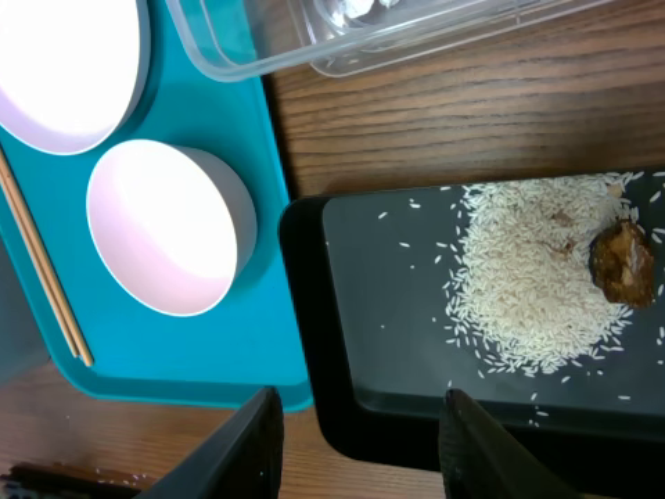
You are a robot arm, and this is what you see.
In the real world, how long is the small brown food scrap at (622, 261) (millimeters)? 42 millimeters
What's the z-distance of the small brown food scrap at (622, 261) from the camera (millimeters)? 227 millimeters
